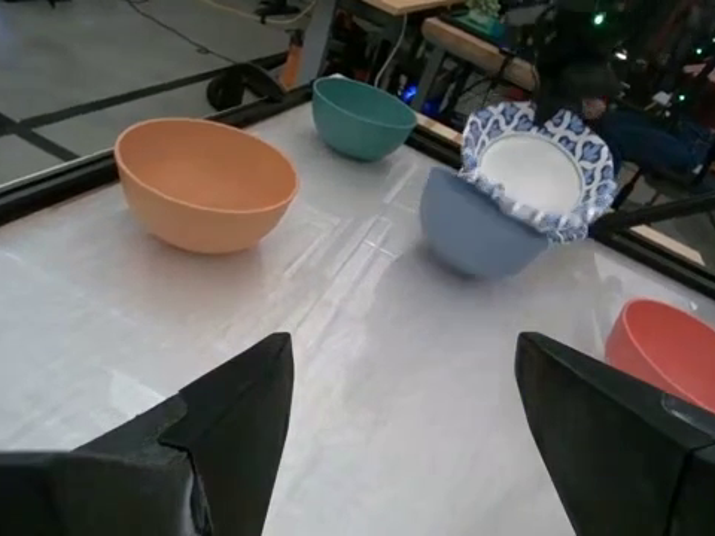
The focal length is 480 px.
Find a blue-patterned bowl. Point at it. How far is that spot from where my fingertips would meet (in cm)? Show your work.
Where the fingertips would meet: pixel (405, 357), depth ≈ 11.0 cm
Blue-patterned bowl: pixel (535, 168), depth ≈ 54.7 cm
Forward = object depth − fingertip depth = 54.7 − 11.0 = 43.7 cm
Right of the fingertips ≈ 18.8 cm
Down from the fingertips ≈ -13.8 cm
Total distance = √(forward² + right² + down²) = √(43.7² + 18.8² + (-13.8)²) = 49.5 cm
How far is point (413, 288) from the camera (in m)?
0.495
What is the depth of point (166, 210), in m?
0.358
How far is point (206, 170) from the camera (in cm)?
46.4
